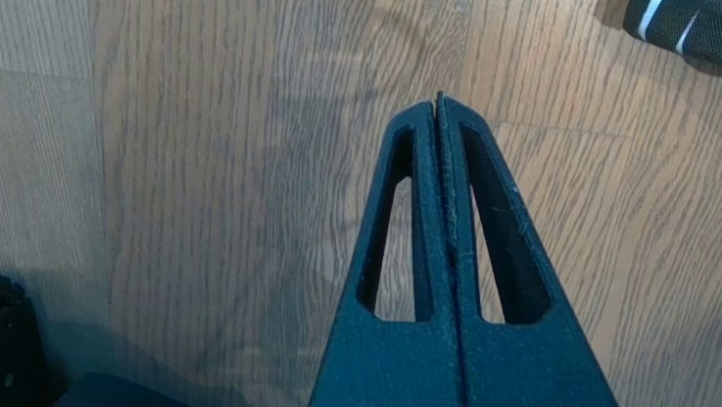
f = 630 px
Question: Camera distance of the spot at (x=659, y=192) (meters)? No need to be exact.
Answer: About 0.44 m.

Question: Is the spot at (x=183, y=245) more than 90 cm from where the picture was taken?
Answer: no

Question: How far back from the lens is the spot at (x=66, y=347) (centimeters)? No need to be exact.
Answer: The camera is 55 cm from the spot at (x=66, y=347).

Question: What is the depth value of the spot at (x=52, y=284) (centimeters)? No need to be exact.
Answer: The depth is 52 cm.

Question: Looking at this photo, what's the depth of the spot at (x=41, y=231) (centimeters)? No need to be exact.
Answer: About 50 cm.

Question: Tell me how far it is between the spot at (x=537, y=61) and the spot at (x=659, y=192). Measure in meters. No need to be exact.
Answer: About 0.13 m, straight-line.

